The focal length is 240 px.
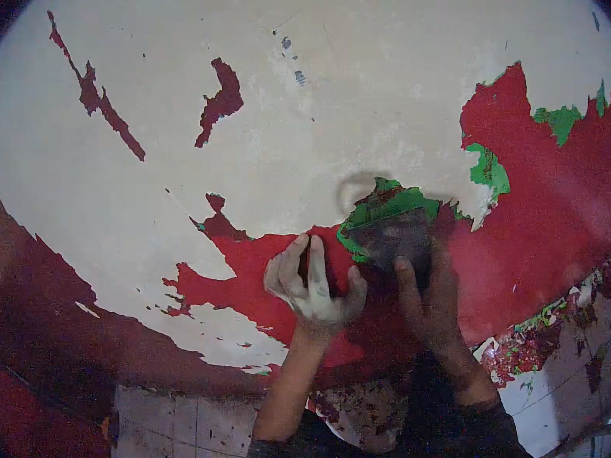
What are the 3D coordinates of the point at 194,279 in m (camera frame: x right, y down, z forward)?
(-0.137, 0.061, 0.270)

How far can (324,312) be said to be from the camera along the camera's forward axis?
235 mm

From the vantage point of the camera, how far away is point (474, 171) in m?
0.183

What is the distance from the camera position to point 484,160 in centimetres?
17.3

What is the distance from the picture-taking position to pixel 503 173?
181 millimetres

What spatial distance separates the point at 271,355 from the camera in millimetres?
459

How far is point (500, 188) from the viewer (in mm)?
193

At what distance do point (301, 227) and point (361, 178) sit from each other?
7.2 centimetres

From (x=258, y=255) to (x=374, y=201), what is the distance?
0.423 feet

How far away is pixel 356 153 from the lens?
17.6 centimetres

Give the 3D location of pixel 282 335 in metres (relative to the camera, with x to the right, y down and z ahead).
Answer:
(-0.039, 0.177, 0.375)

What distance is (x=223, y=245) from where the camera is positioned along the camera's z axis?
234 millimetres

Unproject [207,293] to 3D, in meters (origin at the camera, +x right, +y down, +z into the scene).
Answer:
(-0.130, 0.085, 0.293)

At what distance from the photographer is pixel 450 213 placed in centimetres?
21.6

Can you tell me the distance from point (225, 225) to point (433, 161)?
19.5 cm

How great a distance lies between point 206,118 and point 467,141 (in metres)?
0.208
